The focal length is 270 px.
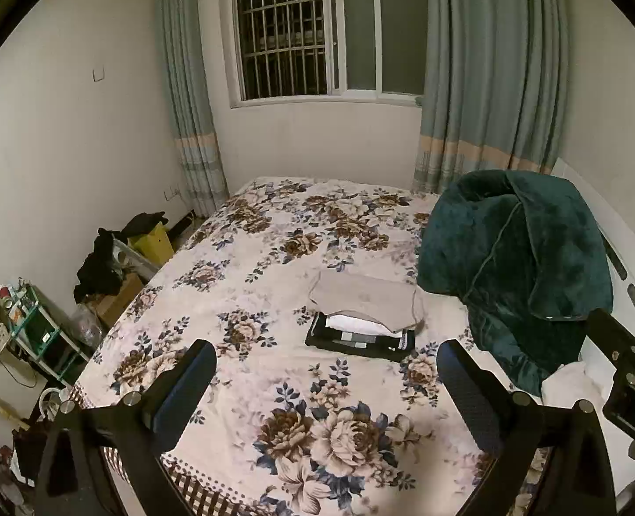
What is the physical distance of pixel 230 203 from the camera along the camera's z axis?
4.956 feet

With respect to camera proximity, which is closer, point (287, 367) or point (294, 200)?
point (287, 367)

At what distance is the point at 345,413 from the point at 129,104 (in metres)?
2.23

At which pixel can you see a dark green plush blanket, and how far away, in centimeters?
(516, 272), 75.3 centimeters

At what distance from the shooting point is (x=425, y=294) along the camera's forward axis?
0.92m

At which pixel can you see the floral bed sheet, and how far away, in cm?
(280, 250), 114.9 cm

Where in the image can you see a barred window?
(323, 35)

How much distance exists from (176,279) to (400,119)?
1495mm

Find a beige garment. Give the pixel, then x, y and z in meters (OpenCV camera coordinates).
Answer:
(367, 298), at (0.141, 0.113, 0.745)

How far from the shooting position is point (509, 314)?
72.5cm

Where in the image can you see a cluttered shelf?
(25, 324)

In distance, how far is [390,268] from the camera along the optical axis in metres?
1.02

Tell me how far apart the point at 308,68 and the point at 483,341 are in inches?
75.88

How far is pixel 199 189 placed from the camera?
2102 millimetres

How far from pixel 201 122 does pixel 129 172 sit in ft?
2.17

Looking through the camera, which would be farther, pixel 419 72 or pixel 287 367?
pixel 419 72

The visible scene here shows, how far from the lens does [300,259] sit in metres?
1.10

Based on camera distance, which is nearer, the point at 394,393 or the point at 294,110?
the point at 394,393

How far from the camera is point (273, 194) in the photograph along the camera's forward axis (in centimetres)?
152.7

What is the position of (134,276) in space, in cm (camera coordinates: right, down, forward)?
(-119.2, 11.5, 146.3)

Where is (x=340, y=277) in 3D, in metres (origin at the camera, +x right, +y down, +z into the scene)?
(0.070, 0.057, 0.803)

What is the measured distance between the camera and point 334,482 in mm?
483
